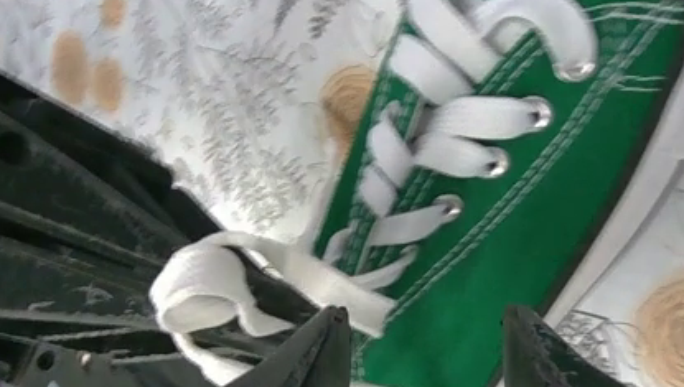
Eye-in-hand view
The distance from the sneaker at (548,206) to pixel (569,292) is 2.8 cm.
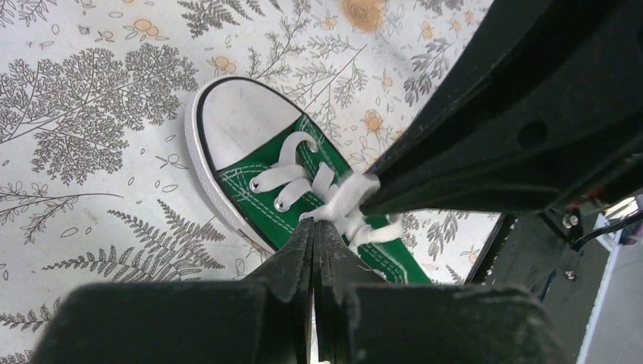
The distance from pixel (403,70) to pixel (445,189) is 23.0 cm.
